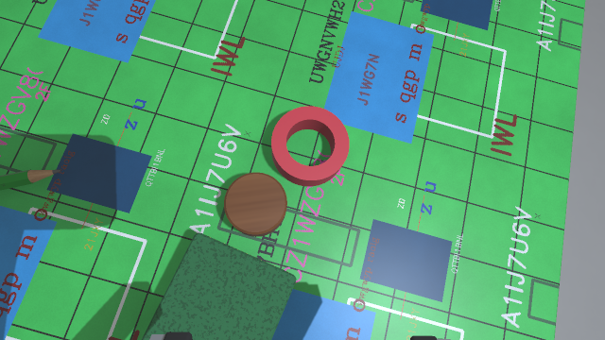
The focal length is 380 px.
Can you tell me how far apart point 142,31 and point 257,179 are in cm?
14.7

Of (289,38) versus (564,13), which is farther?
(564,13)

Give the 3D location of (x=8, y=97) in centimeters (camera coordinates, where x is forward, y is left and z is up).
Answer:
(25.8, 20.2, 5.0)

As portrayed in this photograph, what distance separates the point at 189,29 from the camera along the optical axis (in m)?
0.281

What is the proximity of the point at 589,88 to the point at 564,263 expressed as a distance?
62.3 centimetres

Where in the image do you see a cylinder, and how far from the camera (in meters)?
(255, 204), 0.231 meters

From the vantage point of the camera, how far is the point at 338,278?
0.245 m

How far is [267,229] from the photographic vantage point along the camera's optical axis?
22.8cm

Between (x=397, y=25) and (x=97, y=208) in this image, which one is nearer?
(x=97, y=208)

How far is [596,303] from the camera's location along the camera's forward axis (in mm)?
1127

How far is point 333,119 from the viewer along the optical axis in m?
0.251

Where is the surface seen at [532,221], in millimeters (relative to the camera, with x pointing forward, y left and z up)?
(263, -161, -36)

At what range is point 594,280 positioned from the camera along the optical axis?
44.99 inches

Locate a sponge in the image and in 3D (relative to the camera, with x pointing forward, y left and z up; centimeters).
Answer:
(222, 295), at (21.2, 4.5, -7.0)

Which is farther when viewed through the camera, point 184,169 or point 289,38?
point 289,38

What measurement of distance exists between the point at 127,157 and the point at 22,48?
11.3 centimetres

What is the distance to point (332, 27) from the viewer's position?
0.951ft

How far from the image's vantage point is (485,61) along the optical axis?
0.958 ft

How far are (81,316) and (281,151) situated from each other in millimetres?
158
